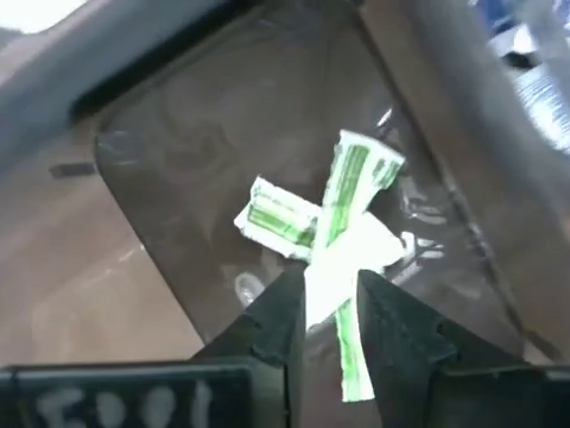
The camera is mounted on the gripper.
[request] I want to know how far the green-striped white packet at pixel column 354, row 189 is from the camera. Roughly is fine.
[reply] Around 0.14 metres
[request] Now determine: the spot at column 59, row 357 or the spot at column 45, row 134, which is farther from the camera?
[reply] The spot at column 59, row 357
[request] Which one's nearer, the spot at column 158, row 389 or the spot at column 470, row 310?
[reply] The spot at column 158, row 389
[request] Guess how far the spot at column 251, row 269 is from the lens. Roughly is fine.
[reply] Around 0.16 metres
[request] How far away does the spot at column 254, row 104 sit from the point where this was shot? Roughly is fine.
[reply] Around 0.15 metres
